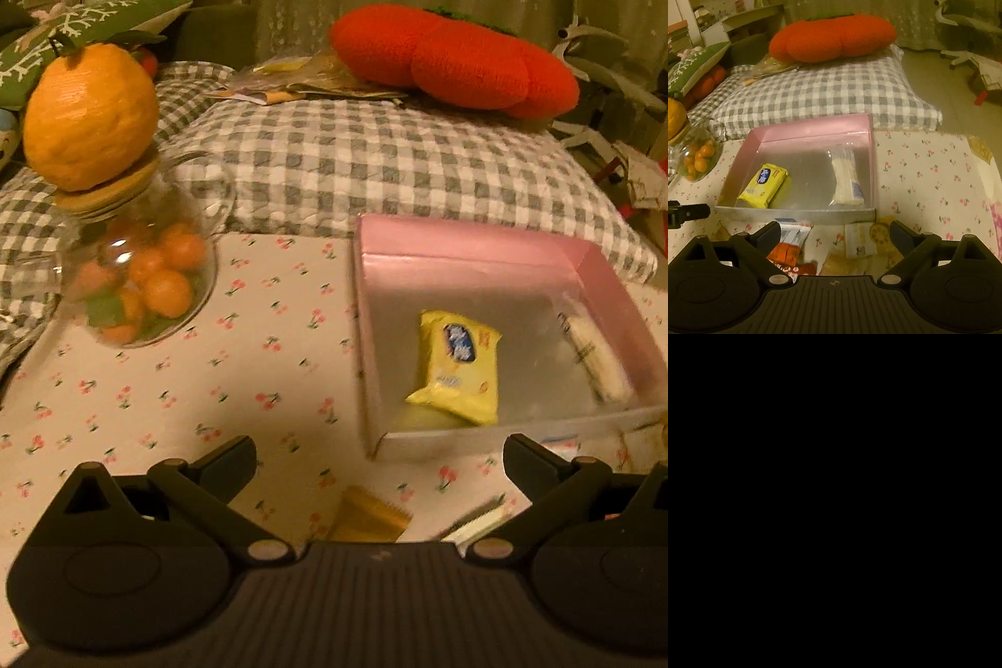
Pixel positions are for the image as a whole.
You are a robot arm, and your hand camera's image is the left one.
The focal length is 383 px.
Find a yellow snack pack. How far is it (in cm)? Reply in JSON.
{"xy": [458, 368], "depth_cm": 25.2}
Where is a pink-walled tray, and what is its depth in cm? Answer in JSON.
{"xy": [465, 242], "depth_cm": 34.3}
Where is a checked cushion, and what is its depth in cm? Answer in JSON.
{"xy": [383, 160], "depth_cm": 33.8}
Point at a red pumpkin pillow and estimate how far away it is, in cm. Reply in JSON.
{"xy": [455, 57], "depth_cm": 33.0}
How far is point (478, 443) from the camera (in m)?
0.22
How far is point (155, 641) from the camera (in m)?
0.03
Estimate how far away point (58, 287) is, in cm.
20.4
